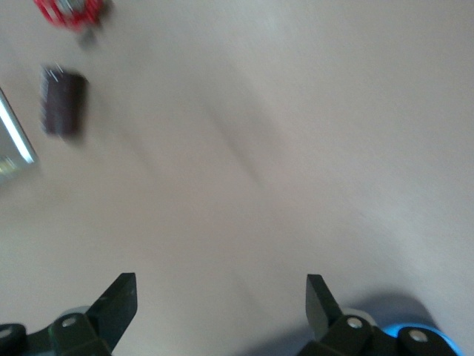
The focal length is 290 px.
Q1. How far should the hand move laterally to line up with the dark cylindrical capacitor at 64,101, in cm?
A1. 15.3 centimeters left

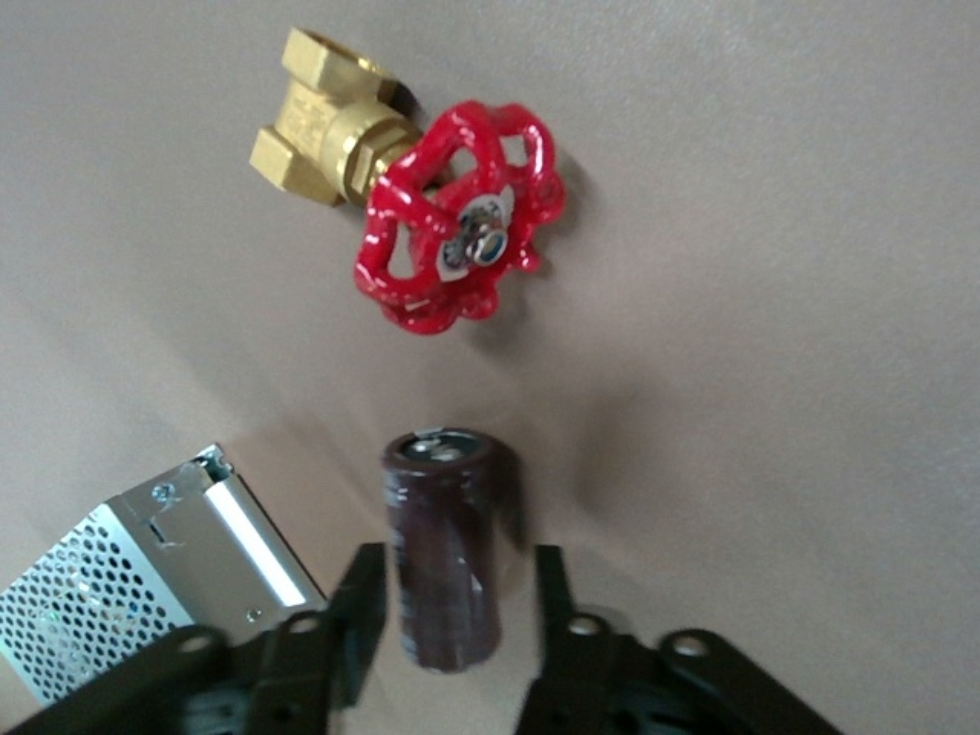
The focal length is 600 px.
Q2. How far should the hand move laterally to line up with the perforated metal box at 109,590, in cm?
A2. 11.4 centimeters left

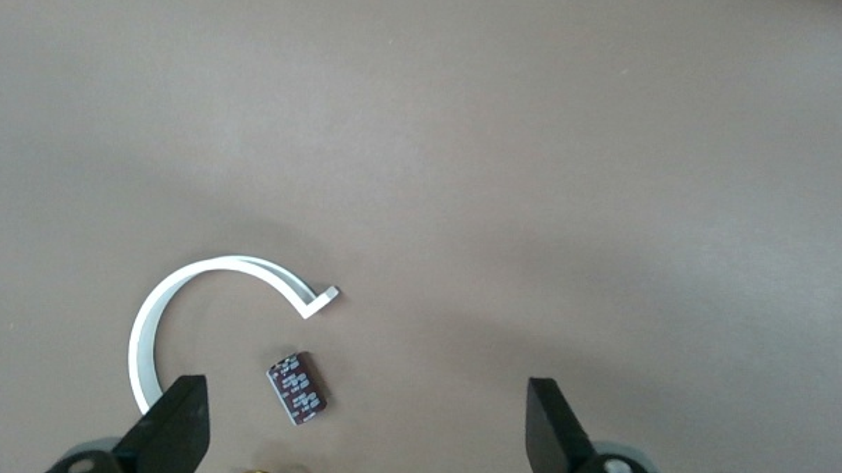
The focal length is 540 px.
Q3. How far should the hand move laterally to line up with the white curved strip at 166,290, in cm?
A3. 17.5 centimeters left

